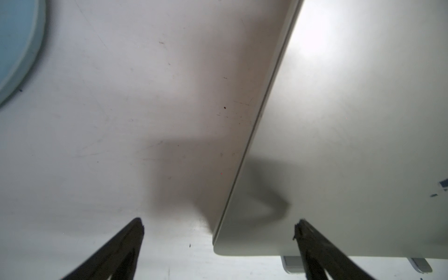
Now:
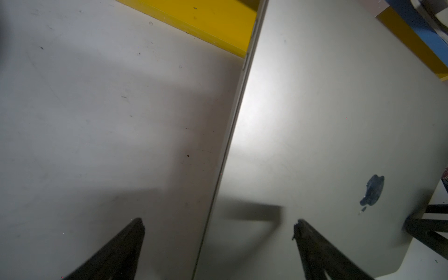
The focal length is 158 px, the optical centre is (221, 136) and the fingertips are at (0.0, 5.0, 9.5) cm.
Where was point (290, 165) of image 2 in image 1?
[343, 130]
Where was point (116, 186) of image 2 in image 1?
[160, 132]
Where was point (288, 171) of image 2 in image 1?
[340, 137]
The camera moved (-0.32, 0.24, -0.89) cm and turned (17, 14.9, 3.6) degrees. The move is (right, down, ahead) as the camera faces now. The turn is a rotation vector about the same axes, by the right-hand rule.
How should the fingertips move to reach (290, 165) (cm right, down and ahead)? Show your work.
In image 1: (343, 130)
Lens distortion: small
Without the rotation = (343, 130) rotated by (-17, -14.9, -3.6) degrees = (290, 170)
Disparity in y = 170 − 165 = 5 px, too small to triangulate
Estimated depth ≈ 9.7 cm
Right of the camera = (x − centre x) × depth ÷ focal length = (290 − 221) × 9.7 ÷ 158 = 4.2 cm
Down from the camera = (y − centre y) × depth ÷ focal length = (165 − 136) × 9.7 ÷ 158 = 1.8 cm
Offset = (right, down, depth) − fingertips = (4.2, 1.8, 9.7) − (0.0, 5.0, 9.5) = (4.2, -3.2, 0.2) cm
Between the fingers? no
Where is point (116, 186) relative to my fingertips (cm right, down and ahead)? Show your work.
In image 1: (160, 132)
Lens distortion: small
Without the rotation = (160, 132) rotated by (-17, -14.9, -3.6) degrees = (103, 190)
Disparity in x = 103 − 116 = -13 px
Pixels from centre = 103 − 221 = -118 px
Depth = (focal length × move right − pixels from centre × move ahead) ÷ disparity = (158 × (-0.32) − (-118) × (-0.89)) ÷ (-13) = (-50.56 − 105.02) ÷ (-13) = -155.58 ÷ (-13) = 12.0 cm
Right of the camera ≈ -8.0 cm
Down from the camera ≈ 3.5 cm
Offset = (right, down, depth) − fingertips = (-8.0, 3.5, 12.0) − (0.0, 5.0, 9.5) = (-8.0, -1.5, 2.5) cm
Between the fingers? no
